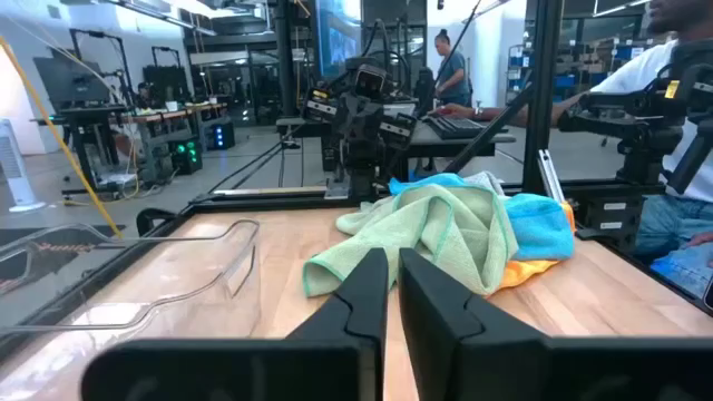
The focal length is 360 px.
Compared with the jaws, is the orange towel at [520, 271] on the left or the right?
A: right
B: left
A: right
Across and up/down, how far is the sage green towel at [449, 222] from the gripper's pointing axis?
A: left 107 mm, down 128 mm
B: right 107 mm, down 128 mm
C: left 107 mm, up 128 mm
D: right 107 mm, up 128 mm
B: right 107 mm, down 128 mm
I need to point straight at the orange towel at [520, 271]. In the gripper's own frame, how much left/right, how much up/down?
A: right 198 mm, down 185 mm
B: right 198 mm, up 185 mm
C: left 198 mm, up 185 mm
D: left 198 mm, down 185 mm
A: right 198 mm, down 185 mm
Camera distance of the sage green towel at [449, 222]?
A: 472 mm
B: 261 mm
A: 472 mm
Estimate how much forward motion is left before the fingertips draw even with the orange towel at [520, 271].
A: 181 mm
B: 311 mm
B: 311 mm
